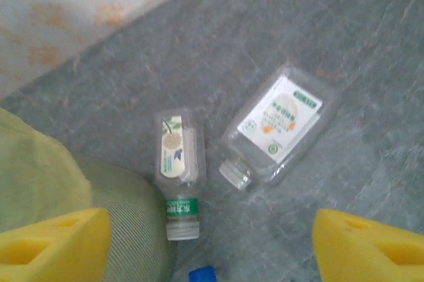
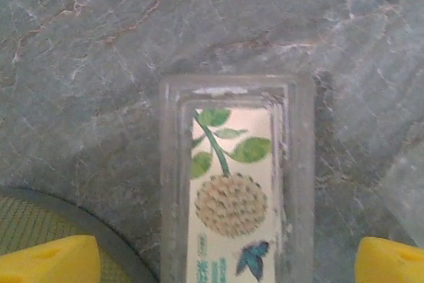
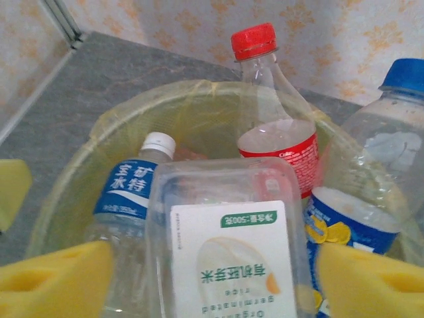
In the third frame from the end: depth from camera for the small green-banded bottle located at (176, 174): roughly 14.1 in
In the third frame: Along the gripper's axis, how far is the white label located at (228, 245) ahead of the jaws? roughly 1.2 in
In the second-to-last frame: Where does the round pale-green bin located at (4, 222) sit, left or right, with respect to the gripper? left
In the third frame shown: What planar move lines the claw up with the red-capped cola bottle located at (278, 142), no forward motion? 1.8 in to the right / 0.0 in up
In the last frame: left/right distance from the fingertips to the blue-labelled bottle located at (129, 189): 2.5 in to the left
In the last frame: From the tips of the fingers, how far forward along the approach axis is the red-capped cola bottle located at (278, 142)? roughly 4.0 in
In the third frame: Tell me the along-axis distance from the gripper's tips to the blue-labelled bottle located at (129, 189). roughly 3.8 in
